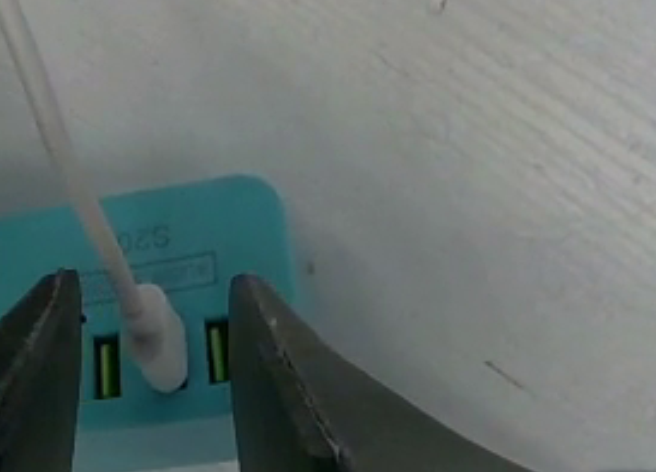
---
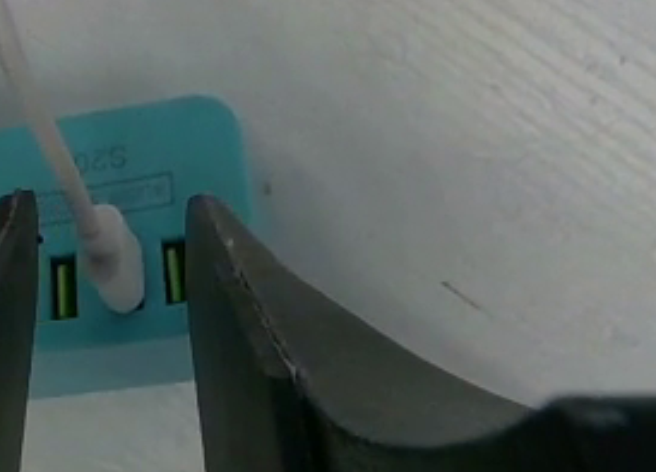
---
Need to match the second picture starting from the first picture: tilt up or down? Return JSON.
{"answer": "down"}
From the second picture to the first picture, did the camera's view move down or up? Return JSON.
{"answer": "up"}
